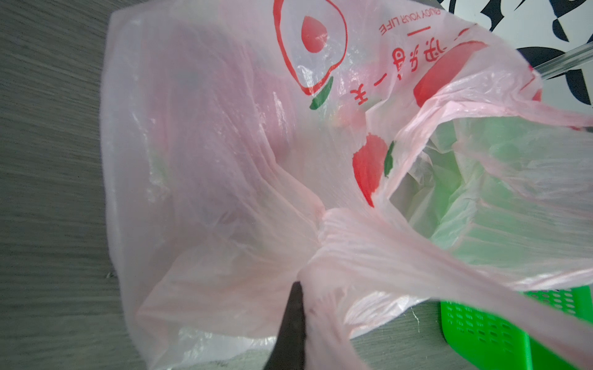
does the spot at pixel (x=483, y=15) sit further than 30 centimeters away from the lens
Reply YES or NO.
=> YES.
is the camera less than 5 centimeters away from the spot at pixel (x=303, y=299)
Reply YES or NO.
=> NO.
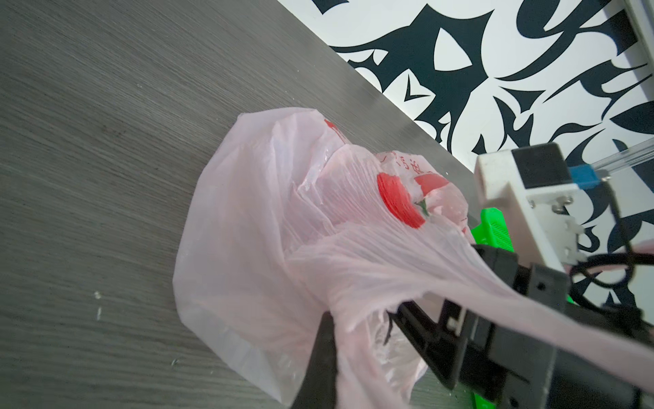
does the spot at pixel (x=155, y=380) sit further than 27 centimeters away from the lens
Reply YES or NO.
=> NO.
is the camera less than 20 centimeters away from the spot at pixel (x=547, y=387)
Reply YES or NO.
=> YES.
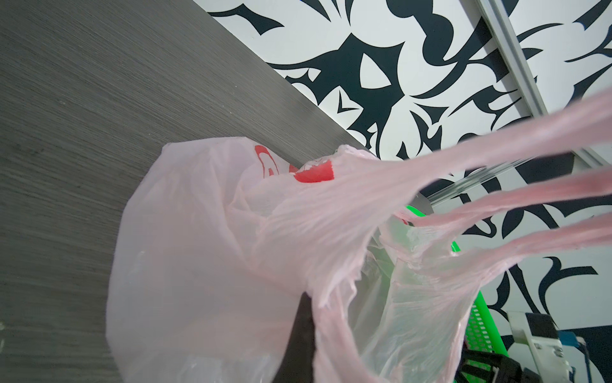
does the spot at pixel (x=59, y=195) sit further than 9.2 centimeters away from the lens
Reply YES or NO.
=> YES.
is the camera less than 40 centimeters away from the spot at pixel (x=305, y=51)
Reply YES or NO.
=> NO.
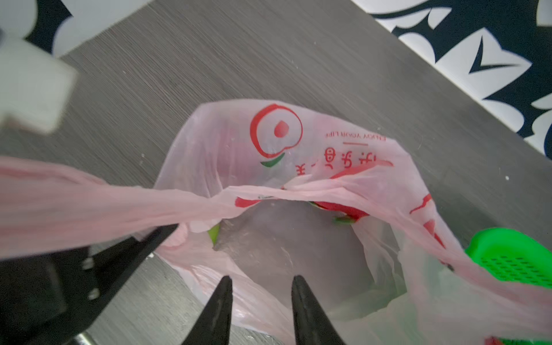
does the spot at pixel (x=320, y=66) sit further than 50 centimeters away from the lens
Reply YES or NO.
=> NO.
is the camera less than 3.1 centimeters away from the spot at pixel (x=306, y=328)
Reply YES or NO.
=> NO.
